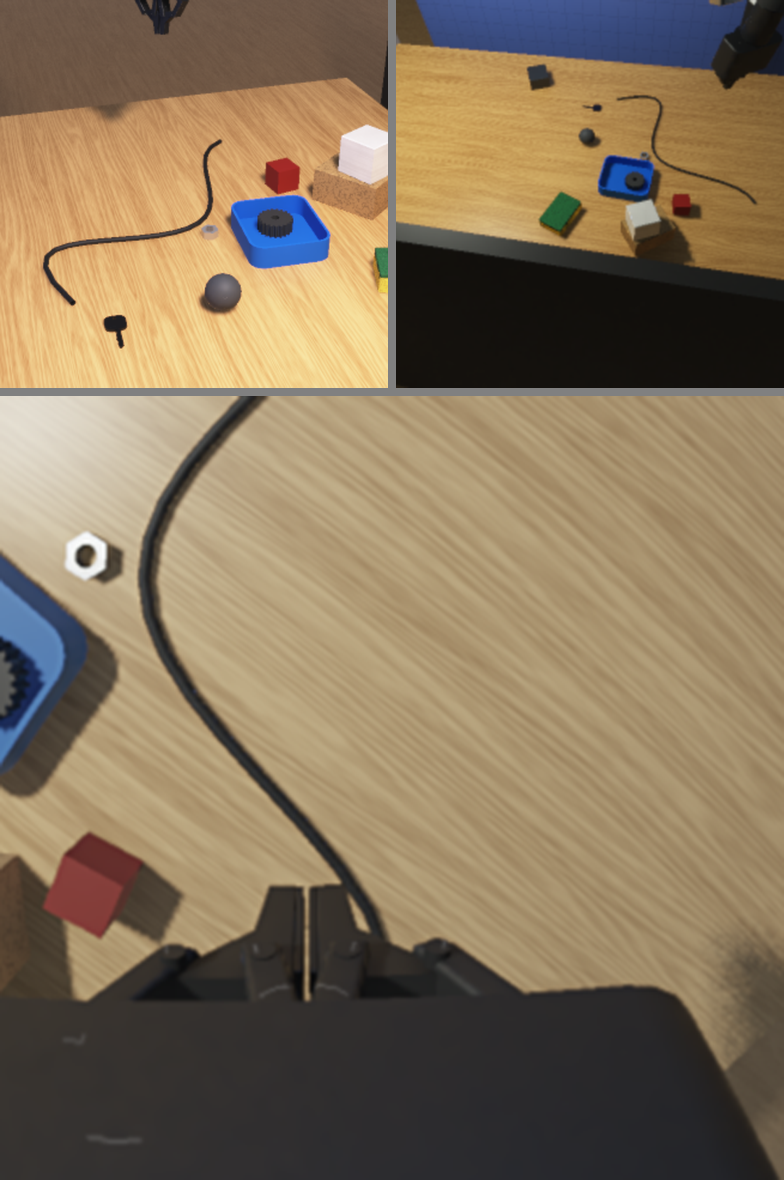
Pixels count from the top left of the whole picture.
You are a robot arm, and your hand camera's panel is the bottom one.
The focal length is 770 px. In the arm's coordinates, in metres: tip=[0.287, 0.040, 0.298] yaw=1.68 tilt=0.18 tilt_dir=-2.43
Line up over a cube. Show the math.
Cube: pixel (92, 884)
Spot straight below the gripper: (362, 706)
Gap right in the picture ≈ -0.129 m
Gap up in the picture ≈ -0.079 m
Picture right, in the arm's axes = (cos(yaw), sin(yaw)) = (cos(1.68), sin(1.68)) = (-0.109, 0.994)
Picture up, in the arm's axes = (-sin(yaw), cos(yaw)) = (-0.994, -0.109)
Move = gap right × picture right + gap up × picture up = -0.129 × (-0.109, 0.994) + (-0.079) × (-0.994, -0.109) = (0.093, -0.120) m
New position = tip + move = (0.287, 0.040) + (0.093, -0.120) = (0.380, -0.080) m
Distance to move = √(0.093² + (-0.120)²) = 0.152 m
Lined up already (within 0.02 m)? 0.152 ≥ 0.02, so no
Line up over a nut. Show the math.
Nut: pixel (78, 550)
Spot straight below the gripper: (362, 706)
Gap right in the picture ≈ -0.133 m
Gap up in the picture ≈ 0.078 m
Picture right, in the arm's axes = (cos(yaw), sin(yaw)) = (cos(1.68), sin(1.68)) = (-0.109, 0.994)
Picture up, in the arm's axes = (-sin(yaw), cos(yaw)) = (-0.994, -0.109)
Move = gap right × picture right + gap up × picture up = -0.133 × (-0.109, 0.994) + 0.078 × (-0.994, -0.109) = (-0.063, -0.141) m
New position = tip + move = (0.287, 0.040) + (-0.063, -0.141) = (0.224, -0.101) m
Distance to move = √((-0.063)² + (-0.141)²) = 0.154 m
Lined up already (within 0.02 m)? 0.154 ≥ 0.02, so no
